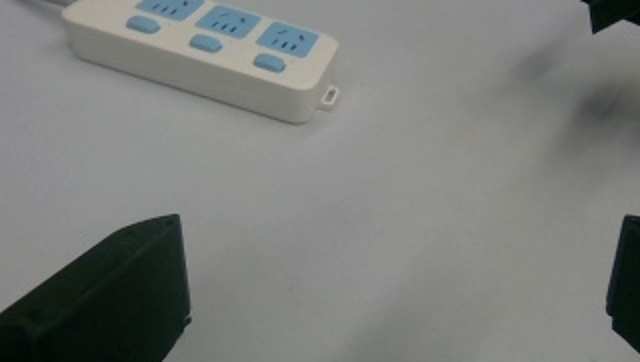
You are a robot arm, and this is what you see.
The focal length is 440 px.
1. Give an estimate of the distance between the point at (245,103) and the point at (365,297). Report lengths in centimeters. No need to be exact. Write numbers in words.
fifteen centimetres
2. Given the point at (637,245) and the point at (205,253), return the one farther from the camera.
the point at (205,253)
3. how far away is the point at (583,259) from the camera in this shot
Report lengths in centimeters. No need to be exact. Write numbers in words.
twenty-four centimetres
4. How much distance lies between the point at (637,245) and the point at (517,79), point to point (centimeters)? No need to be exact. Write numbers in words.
thirty-two centimetres
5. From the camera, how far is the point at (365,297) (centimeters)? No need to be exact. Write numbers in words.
twenty-one centimetres
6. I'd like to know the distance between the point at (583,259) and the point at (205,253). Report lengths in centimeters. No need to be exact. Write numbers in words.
twenty-one centimetres
